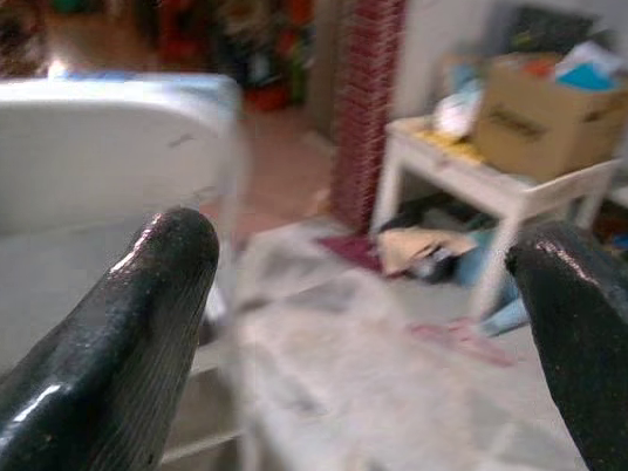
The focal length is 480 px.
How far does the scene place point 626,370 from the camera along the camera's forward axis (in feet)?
0.21

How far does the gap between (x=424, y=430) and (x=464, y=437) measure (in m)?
0.08

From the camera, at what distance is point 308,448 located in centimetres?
91.8

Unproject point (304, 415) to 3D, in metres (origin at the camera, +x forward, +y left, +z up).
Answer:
(0.975, 0.019, -0.372)

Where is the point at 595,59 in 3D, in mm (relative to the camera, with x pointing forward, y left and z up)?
(1149, -718, 449)

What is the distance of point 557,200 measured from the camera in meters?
1.12

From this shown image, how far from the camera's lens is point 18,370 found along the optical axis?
0.06 meters

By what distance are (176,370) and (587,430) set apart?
6.8 cm

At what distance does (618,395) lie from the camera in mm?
66

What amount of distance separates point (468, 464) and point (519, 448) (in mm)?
119

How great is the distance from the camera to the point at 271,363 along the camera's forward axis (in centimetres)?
107.9

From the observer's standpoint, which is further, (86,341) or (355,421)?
(355,421)

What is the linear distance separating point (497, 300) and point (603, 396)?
49.44 inches

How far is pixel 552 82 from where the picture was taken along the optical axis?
1.05 metres

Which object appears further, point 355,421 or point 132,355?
point 355,421

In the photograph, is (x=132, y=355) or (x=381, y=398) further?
(x=381, y=398)

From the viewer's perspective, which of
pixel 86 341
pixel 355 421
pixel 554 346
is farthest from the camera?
pixel 355 421

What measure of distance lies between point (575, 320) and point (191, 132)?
39.1 cm

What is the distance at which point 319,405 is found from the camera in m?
0.99

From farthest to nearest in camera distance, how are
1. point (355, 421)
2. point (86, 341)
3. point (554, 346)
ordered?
point (355, 421), point (554, 346), point (86, 341)

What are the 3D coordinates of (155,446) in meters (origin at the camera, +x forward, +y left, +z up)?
(0.073, 0.024, -0.032)

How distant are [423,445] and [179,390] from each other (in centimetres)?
96.2

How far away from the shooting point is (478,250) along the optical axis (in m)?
1.24
